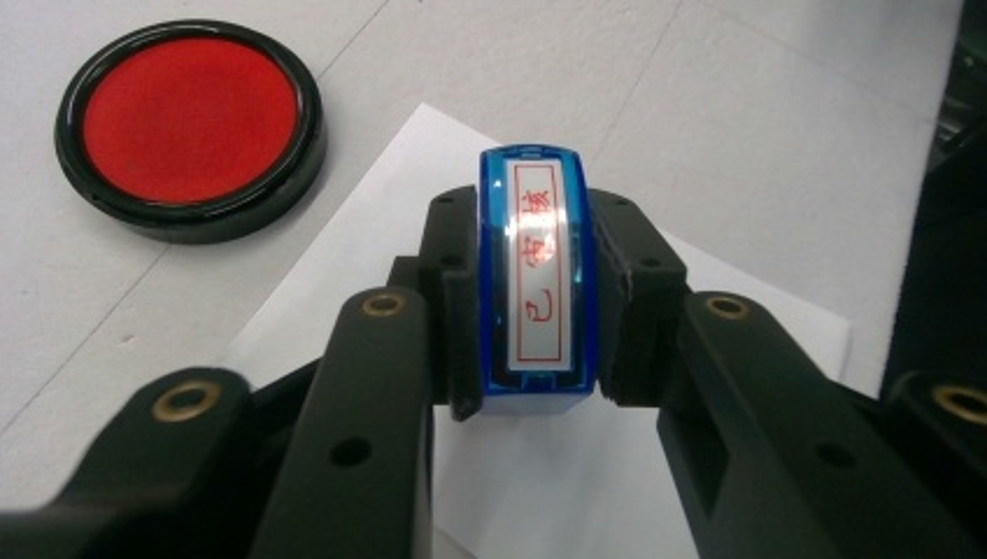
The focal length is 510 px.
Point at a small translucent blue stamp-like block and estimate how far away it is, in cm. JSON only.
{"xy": [536, 224], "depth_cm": 9.6}
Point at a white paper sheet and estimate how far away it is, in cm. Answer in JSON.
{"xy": [557, 487], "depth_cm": 12.8}
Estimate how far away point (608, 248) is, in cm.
9.2
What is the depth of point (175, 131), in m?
0.14
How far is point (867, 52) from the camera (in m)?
0.20
